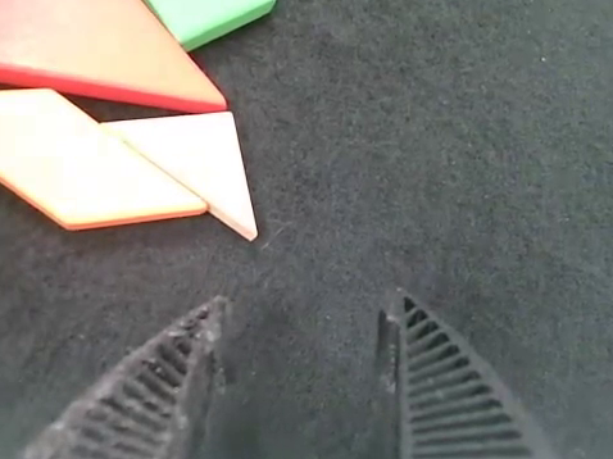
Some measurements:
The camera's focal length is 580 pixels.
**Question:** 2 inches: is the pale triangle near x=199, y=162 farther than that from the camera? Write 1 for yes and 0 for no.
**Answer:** 1

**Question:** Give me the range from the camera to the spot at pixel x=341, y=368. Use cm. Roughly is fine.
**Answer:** That's 15 centimetres.

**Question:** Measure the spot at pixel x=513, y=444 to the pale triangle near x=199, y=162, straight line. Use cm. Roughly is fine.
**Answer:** About 10 centimetres.

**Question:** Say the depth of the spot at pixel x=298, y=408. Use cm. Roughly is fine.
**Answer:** I'd estimate 15 centimetres.

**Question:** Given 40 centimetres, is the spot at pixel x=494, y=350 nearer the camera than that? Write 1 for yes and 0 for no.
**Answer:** 1

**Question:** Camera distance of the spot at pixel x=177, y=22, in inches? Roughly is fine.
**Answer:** It's 6 inches away.

